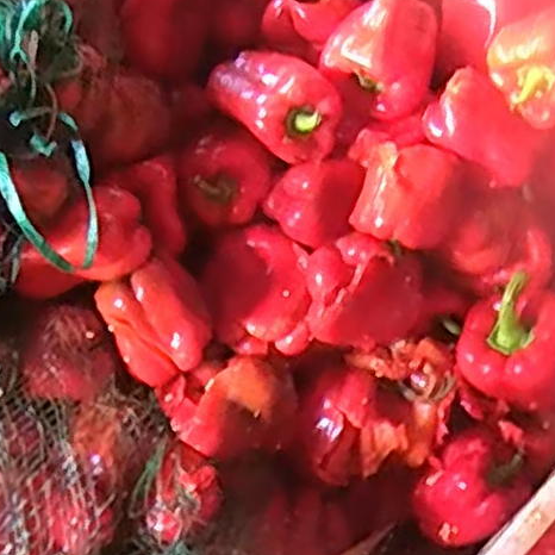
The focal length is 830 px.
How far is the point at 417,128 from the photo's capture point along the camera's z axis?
2.320ft

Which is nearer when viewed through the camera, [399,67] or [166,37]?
[399,67]

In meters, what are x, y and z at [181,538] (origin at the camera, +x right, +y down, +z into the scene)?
(-0.069, 0.187, 0.593)

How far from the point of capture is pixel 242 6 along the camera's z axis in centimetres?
81.0

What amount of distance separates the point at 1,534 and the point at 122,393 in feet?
0.48

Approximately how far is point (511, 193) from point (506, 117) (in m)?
0.08

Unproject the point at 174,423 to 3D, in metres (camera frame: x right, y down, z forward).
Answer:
(-0.080, 0.114, 0.644)

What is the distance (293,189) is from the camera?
693mm

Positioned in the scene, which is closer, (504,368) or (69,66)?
(69,66)

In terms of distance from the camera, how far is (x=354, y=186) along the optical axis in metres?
0.68

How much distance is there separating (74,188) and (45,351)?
5.04 inches

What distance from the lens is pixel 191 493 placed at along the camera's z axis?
0.60m

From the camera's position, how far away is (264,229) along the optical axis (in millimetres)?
706

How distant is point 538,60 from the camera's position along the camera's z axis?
64.0cm

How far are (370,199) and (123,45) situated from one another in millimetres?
293

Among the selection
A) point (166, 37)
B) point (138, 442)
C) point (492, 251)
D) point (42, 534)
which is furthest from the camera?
point (166, 37)

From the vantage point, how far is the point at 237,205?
69.9cm

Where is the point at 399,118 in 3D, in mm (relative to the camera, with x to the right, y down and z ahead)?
(101, -132, 697)

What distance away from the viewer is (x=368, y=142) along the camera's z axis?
0.70 meters

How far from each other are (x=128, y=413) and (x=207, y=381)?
0.07 m

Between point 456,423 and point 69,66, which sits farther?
point 456,423

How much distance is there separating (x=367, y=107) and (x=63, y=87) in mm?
250

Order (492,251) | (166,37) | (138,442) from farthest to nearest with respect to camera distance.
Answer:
(166,37), (492,251), (138,442)
